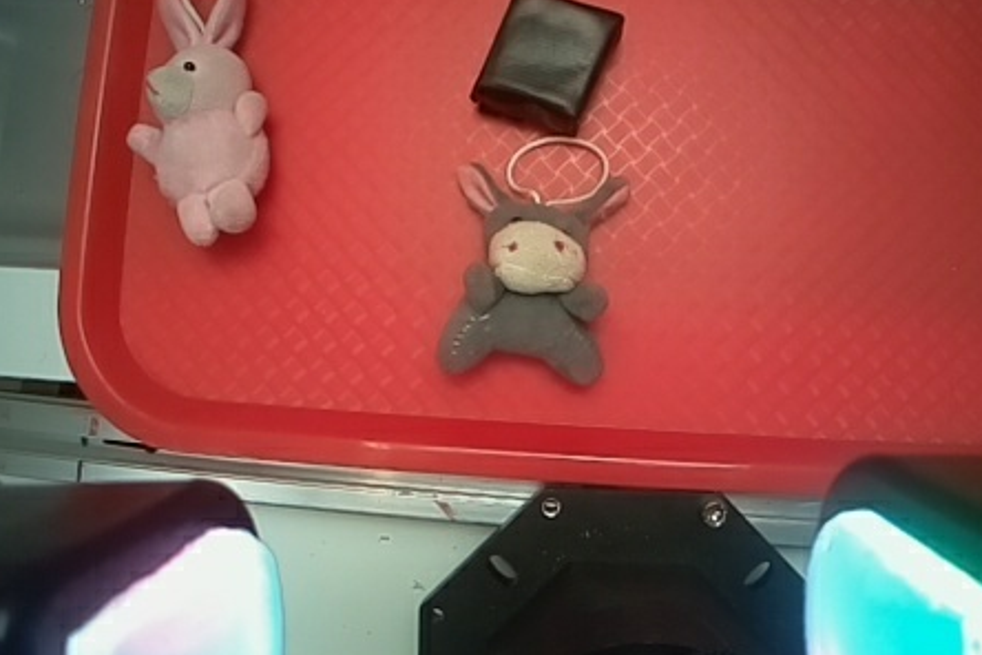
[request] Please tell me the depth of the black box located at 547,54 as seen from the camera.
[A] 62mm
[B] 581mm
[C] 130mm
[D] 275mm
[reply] D
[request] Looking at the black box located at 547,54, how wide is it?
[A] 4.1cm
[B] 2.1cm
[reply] A
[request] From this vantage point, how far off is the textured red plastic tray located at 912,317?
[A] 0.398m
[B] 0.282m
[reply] B
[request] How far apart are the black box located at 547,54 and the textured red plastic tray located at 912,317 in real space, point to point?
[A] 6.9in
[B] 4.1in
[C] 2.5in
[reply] A
